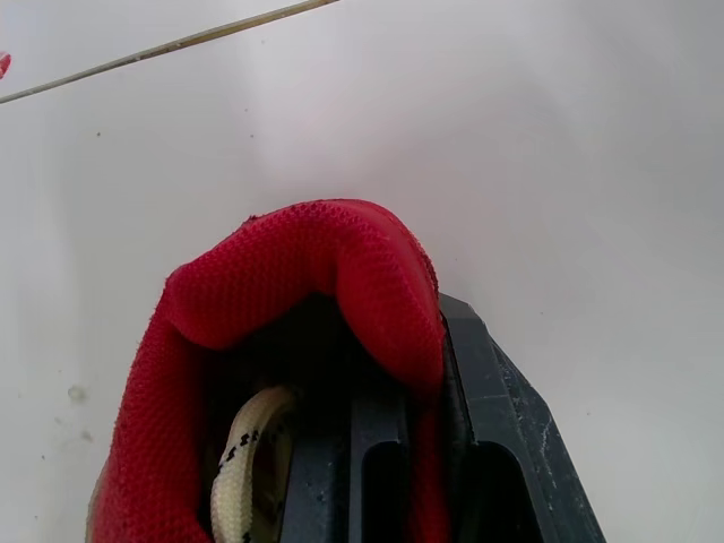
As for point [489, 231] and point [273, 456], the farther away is point [489, 231].
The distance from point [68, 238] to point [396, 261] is 0.11 metres.
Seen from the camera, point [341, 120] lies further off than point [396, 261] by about 0.06 metres.
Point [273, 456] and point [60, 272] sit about 0.09 metres from each other.
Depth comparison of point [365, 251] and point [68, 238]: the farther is point [68, 238].
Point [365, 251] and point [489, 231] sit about 0.05 metres from each other.
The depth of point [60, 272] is 0.12 metres.
